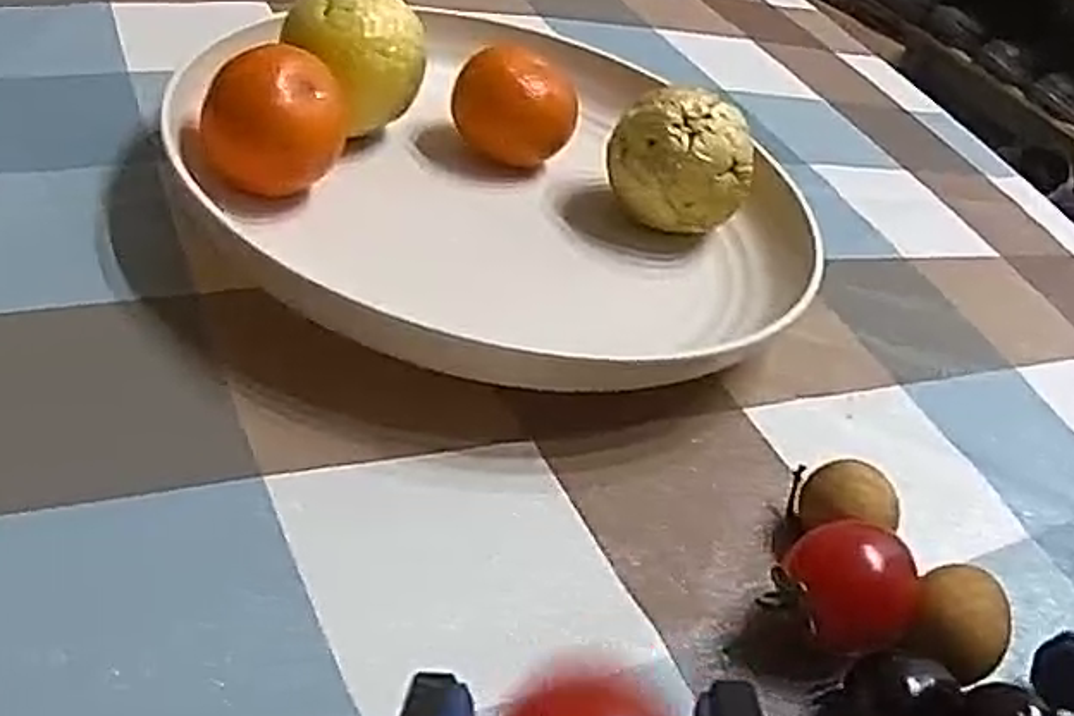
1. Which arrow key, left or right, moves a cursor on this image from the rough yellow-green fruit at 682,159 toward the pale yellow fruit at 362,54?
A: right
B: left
B
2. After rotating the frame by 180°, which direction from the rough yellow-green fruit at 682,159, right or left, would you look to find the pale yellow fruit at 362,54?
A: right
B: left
A
